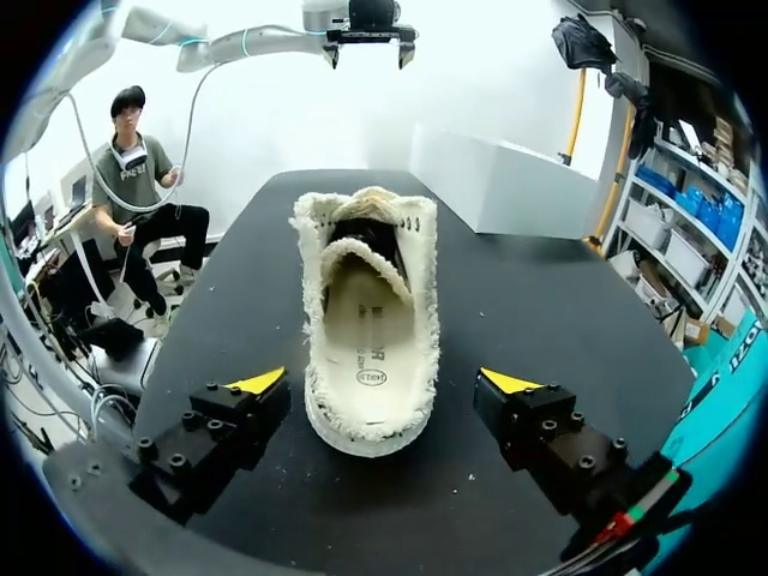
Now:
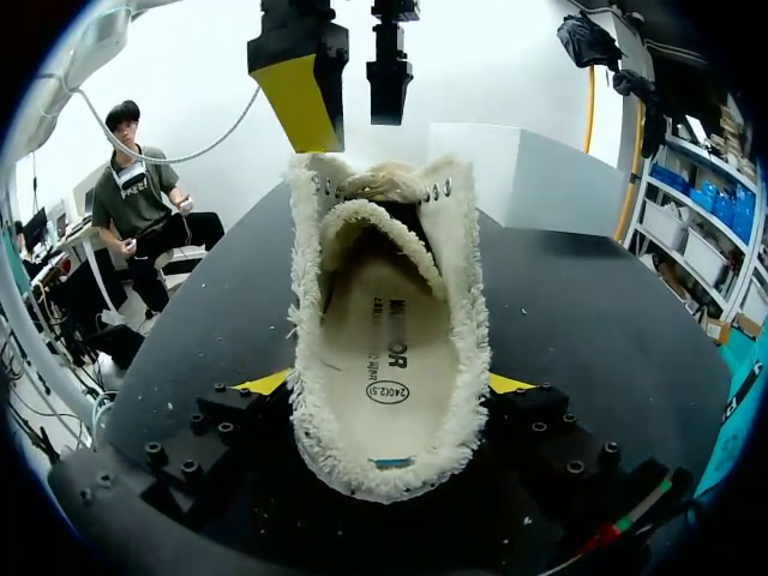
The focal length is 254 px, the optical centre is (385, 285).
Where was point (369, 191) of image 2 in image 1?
[355, 213]
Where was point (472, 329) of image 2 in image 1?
[427, 335]
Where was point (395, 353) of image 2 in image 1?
[376, 349]
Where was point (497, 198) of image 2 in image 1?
[472, 204]
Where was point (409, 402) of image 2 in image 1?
[387, 384]
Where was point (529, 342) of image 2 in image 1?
[485, 340]
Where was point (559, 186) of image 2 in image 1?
[533, 195]
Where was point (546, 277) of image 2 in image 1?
[510, 282]
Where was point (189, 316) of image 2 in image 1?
[200, 316]
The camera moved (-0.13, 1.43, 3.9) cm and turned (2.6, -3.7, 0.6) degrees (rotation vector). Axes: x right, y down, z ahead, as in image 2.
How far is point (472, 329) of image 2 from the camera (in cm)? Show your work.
Same point in image 1: (427, 335)
Lens distortion: small
Corrected for the turn = (427, 335) rotated by (-2.6, 3.7, -0.6) degrees = (445, 347)
Parallax in x = 445 − 472 = -27 px
Pixels from centre = 445 − 385 = 60 px
Depth = (focal length × move right − pixels from centre × move ahead) / parallax = (254 × (-0.13) − 60 × 3.9) / (-27) = (-33.02 − 234) / (-27) = -267.02 / (-27) = 9.9 cm
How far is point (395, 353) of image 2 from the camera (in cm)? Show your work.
Same point in image 1: (376, 349)
Lens distortion: small
Corrected for the turn = (376, 349) rotated by (-2.6, 3.7, -0.6) degrees = (393, 361)
Parallax in y = 361 − 353 = 8 px, too small to triangulate
Estimated depth ≈ 11.6 cm
